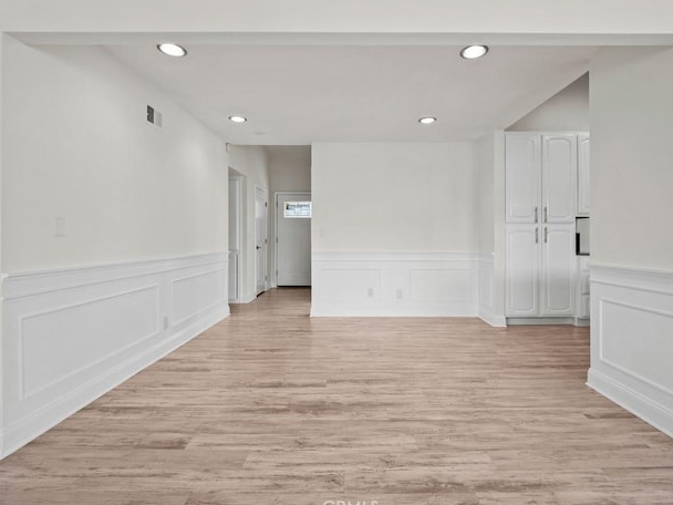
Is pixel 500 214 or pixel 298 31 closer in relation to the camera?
pixel 298 31

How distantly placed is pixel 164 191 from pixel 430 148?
11.0ft

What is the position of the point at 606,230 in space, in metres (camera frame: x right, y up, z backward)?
(1.76, 0.14, -2.59)

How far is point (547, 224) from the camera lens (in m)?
4.61

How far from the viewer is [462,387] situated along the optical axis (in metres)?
2.76

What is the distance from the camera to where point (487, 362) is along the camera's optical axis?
331cm

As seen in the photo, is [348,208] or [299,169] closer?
[348,208]

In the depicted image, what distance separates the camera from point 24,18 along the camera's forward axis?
76.2 inches

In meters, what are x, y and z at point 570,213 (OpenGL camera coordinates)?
(2.70, 0.45, -4.58)

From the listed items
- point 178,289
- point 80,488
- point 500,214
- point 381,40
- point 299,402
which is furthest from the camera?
point 500,214

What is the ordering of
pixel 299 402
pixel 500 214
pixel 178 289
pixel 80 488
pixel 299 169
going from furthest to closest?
pixel 299 169
pixel 500 214
pixel 178 289
pixel 299 402
pixel 80 488

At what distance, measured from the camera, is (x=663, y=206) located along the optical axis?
213 centimetres

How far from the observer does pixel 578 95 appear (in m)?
4.66

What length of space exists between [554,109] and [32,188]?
16.8ft

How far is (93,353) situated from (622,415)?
3.25 metres

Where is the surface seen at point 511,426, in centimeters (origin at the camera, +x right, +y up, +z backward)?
(95, -95, -216)

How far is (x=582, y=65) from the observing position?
287 centimetres

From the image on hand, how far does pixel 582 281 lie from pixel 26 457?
516 cm

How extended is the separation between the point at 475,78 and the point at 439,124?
1326 millimetres

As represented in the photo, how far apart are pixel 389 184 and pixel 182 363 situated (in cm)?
335

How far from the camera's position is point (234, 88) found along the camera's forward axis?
11.0ft

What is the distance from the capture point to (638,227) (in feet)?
7.57

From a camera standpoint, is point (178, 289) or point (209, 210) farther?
point (209, 210)
